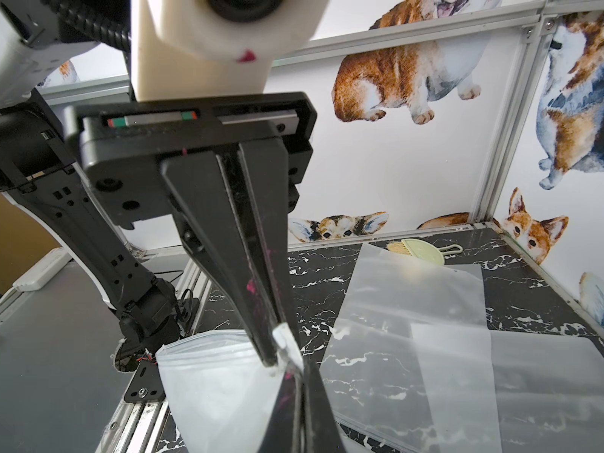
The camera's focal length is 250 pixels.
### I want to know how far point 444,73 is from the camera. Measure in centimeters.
Estimated at 52.0 cm.

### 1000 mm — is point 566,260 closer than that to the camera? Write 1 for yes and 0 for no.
1

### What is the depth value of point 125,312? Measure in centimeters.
About 40.1 cm.

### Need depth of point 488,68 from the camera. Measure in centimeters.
Around 51.4 cm.

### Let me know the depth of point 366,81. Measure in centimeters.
Depth: 53.2 cm.

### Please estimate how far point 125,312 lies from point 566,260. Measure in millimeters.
About 791 mm, straight-line.

